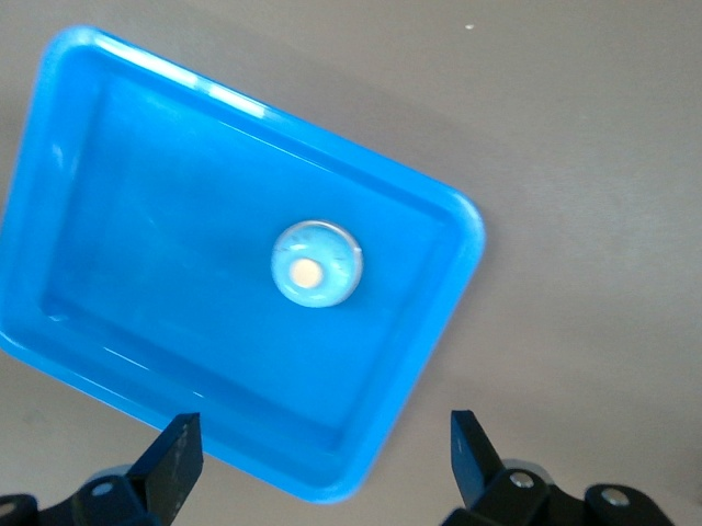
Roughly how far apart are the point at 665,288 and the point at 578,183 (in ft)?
0.32

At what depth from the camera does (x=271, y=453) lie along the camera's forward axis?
0.34 metres

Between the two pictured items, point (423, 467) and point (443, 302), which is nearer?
point (443, 302)

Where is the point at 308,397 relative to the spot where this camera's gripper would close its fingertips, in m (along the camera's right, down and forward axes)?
(-0.026, 0.048, 0.180)

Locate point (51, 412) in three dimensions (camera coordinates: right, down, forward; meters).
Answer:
(-0.277, 0.135, 0.385)

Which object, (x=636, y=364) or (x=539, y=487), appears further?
(x=636, y=364)

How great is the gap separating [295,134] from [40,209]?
8.49 inches

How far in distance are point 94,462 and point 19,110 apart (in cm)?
31.2

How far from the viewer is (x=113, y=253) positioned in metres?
0.34

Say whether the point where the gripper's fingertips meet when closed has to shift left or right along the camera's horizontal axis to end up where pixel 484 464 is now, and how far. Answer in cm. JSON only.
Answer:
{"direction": "right", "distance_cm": 4.6}

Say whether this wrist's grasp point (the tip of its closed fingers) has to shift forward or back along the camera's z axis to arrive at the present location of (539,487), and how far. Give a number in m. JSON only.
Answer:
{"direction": "back", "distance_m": 0.063}

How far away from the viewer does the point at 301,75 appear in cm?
30.2

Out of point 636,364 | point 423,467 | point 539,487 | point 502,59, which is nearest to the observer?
point 539,487

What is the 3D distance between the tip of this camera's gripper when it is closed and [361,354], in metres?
0.17

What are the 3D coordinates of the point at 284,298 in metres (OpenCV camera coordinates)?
(-0.054, 0.026, 0.331)

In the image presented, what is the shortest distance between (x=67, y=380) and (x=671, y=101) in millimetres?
488

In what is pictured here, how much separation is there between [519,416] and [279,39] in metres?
0.33

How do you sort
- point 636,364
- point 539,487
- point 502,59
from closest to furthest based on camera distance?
1. point 539,487
2. point 502,59
3. point 636,364

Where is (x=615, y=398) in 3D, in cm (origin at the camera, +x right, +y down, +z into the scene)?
(19.6, 10.0, 31.5)

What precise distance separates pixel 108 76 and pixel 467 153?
271 millimetres

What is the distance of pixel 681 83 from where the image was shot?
273 millimetres

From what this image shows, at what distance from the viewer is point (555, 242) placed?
30.1 centimetres

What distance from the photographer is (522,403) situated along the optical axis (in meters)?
0.33

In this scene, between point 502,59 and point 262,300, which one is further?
point 262,300

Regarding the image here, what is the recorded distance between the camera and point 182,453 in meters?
0.13

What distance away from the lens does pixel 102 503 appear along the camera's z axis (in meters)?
0.10

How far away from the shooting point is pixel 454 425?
140 millimetres
